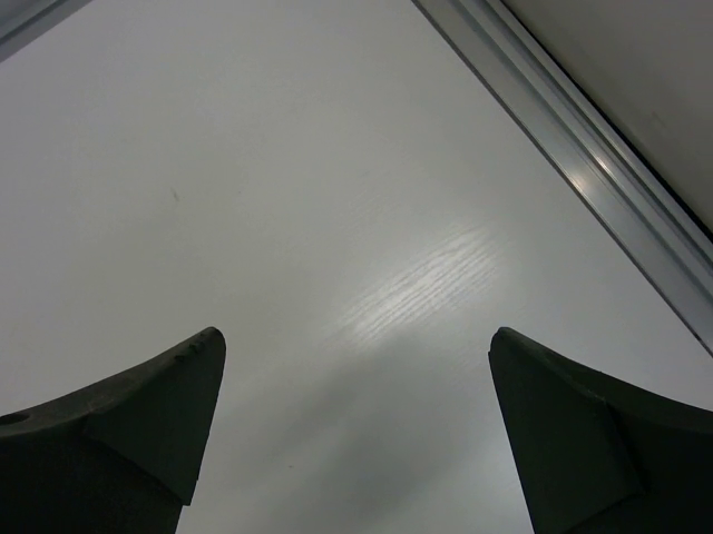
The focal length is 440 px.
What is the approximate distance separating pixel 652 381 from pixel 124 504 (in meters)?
0.36

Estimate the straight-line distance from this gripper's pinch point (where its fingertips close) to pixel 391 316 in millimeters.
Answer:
203

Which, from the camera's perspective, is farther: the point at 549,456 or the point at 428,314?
the point at 428,314

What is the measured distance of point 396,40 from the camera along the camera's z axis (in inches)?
15.17

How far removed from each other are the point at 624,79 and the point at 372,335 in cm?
29.9

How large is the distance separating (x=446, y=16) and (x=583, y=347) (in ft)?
1.01

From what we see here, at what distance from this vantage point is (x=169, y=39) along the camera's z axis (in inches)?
15.89

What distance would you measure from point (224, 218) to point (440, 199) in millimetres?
183

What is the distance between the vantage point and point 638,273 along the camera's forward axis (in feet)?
1.12

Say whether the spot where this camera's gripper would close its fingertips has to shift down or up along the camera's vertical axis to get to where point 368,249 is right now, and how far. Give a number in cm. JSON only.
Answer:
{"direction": "up", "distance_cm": 4.0}

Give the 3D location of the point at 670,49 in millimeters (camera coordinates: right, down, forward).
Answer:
(223, -160, 314)

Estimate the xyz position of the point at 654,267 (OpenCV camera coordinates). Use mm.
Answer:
(230, -2, 341)

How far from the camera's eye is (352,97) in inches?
14.97

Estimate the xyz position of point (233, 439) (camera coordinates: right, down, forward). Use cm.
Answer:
(-10.2, 13.5, 34.5)

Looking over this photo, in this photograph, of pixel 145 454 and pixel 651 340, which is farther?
pixel 651 340

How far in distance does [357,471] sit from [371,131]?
0.905 feet

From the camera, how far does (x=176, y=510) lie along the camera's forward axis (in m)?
0.11

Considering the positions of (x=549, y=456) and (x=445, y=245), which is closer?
(x=549, y=456)

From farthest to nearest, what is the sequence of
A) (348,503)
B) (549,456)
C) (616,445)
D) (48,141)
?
1. (48,141)
2. (348,503)
3. (549,456)
4. (616,445)

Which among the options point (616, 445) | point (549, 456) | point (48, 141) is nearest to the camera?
point (616, 445)

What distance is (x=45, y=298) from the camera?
1.231 feet

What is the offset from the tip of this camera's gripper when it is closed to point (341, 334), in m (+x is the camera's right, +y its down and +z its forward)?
(-0.014, 0.028, 0.202)

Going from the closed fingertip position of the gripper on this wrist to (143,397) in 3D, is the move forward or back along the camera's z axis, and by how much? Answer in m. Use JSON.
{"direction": "back", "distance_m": 0.057}

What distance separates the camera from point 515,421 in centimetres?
12.4

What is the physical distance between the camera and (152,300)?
0.37m

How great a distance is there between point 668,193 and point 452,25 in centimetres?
23.4

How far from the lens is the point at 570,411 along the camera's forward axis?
0.299 ft
